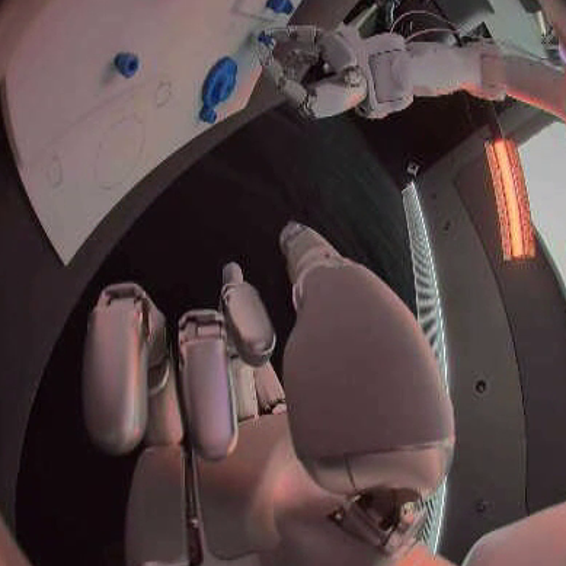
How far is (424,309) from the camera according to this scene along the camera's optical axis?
154.1 cm

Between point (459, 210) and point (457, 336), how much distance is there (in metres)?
1.177

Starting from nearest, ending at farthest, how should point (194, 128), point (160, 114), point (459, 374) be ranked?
1. point (160, 114)
2. point (194, 128)
3. point (459, 374)

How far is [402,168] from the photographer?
2.268 metres

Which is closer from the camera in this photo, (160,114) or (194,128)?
(160,114)

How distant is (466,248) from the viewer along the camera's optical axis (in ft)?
4.545

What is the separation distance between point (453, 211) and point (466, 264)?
24.17 inches

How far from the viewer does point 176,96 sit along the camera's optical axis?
169 mm

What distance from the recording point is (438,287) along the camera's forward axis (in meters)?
1.533

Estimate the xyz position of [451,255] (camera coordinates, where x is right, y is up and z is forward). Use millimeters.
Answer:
(1676, 247, 1511)

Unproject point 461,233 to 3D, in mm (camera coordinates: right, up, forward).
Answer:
(1812, 436, 1471)

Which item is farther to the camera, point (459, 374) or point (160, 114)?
point (459, 374)

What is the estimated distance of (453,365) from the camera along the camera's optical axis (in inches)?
45.22

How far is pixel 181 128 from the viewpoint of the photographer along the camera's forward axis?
219 millimetres

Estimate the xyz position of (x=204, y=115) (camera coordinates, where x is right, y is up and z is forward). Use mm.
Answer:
(-114, 192, 233)

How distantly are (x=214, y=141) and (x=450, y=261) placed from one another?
6.968 feet

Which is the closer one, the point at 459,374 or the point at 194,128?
the point at 194,128

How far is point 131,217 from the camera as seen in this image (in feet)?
0.782

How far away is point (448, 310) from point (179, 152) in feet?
6.590

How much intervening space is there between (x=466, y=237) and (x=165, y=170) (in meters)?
2.322

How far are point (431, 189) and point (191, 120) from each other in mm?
2841

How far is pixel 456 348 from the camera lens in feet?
3.882

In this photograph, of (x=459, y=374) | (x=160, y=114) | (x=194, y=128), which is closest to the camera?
(x=160, y=114)
